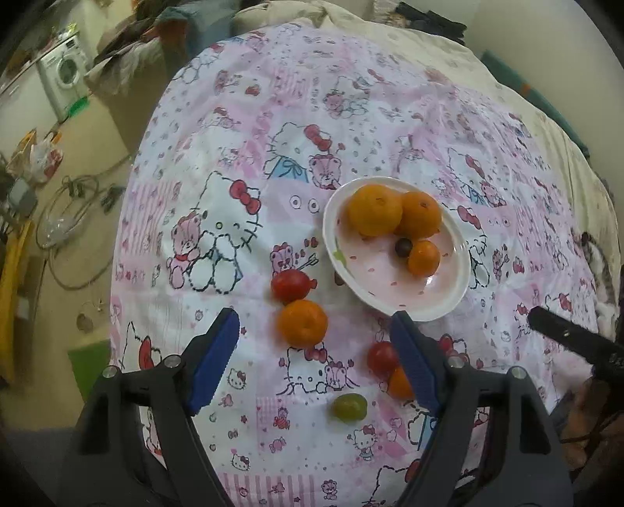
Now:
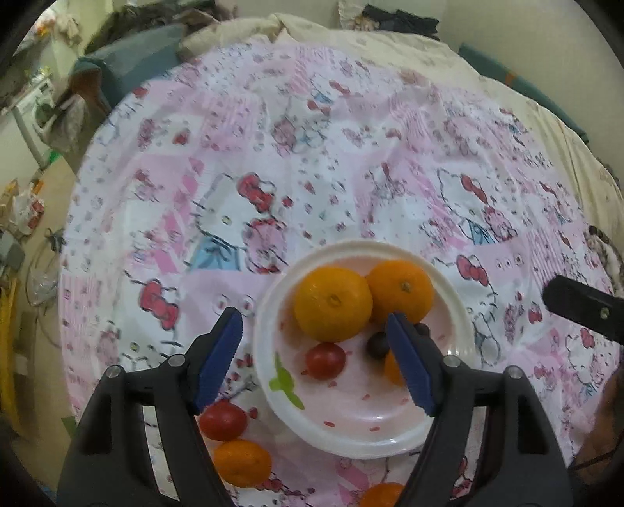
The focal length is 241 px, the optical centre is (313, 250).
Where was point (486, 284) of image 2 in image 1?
[479, 228]
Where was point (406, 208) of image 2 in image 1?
[423, 168]
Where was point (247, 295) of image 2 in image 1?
[314, 199]
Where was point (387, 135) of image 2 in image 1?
[412, 116]
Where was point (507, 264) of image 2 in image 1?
[496, 222]
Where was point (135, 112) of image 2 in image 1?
[213, 63]
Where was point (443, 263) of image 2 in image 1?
[447, 208]
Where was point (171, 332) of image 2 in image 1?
[255, 216]
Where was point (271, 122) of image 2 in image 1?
[323, 93]
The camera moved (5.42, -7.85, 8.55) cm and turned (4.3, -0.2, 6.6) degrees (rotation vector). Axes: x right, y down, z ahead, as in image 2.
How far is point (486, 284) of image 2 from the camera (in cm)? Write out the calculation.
In image 1: (479, 228)
Lens distortion: too large to triangulate
Depth by eye ≈ 22.1 cm
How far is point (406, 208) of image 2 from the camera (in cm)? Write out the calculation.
In image 1: (423, 168)
Lens distortion: too large to triangulate
Depth by eye ≈ 27.6 cm
